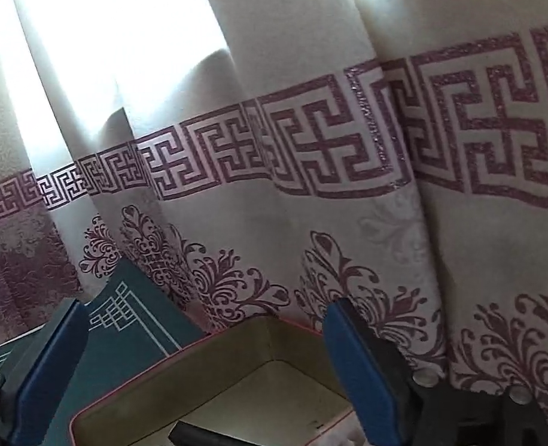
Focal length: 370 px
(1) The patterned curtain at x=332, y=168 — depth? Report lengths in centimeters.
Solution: 14.4cm
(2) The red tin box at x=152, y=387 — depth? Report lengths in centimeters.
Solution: 23.9cm
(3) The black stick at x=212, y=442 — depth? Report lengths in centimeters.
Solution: 21.3cm
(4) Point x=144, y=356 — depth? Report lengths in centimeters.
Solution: 34.4cm
